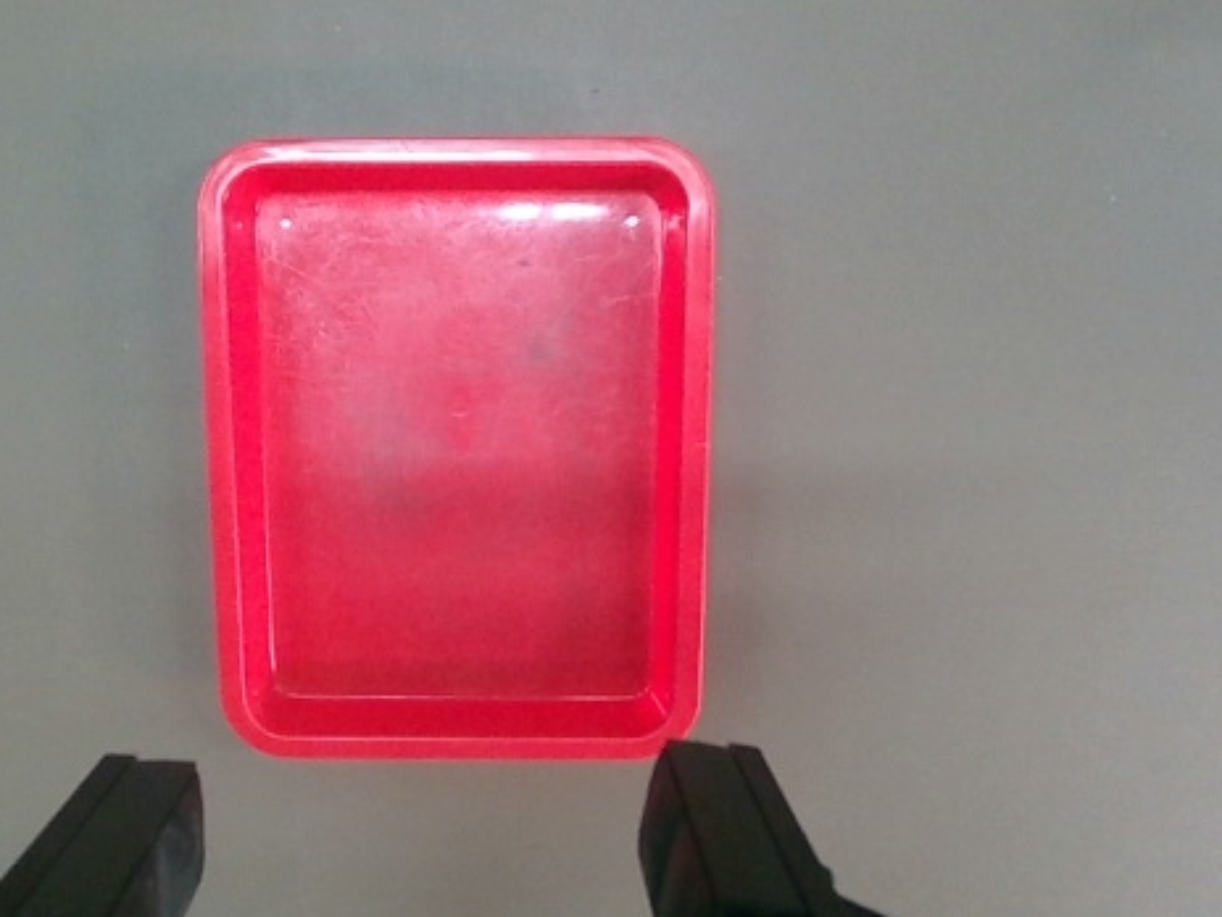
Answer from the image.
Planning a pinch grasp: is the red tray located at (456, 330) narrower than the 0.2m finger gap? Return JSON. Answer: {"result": false}
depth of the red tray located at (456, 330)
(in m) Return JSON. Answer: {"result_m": 0.561}
